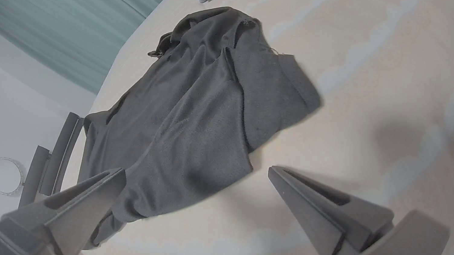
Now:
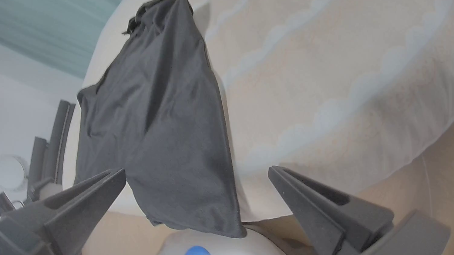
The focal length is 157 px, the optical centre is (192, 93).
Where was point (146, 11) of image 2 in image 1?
[191, 26]
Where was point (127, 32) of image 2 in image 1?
[155, 53]
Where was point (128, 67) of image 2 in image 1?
[156, 103]
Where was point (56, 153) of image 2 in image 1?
[56, 167]
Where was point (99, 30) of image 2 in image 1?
[117, 47]
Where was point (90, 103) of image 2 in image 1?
[98, 133]
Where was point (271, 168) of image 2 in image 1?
on the gripper
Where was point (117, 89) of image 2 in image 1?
[138, 132]
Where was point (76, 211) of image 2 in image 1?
on the gripper
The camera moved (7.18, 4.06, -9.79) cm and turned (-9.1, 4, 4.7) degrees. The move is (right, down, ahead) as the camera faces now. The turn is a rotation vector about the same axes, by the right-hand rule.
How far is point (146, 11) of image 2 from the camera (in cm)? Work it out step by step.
In image 1: (191, 26)
Lens distortion: too large to triangulate
Depth by eye ≈ 29.7 cm
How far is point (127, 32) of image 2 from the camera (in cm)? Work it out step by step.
In image 1: (155, 53)
Lens distortion: too large to triangulate
Depth by eye ≈ 39.3 cm
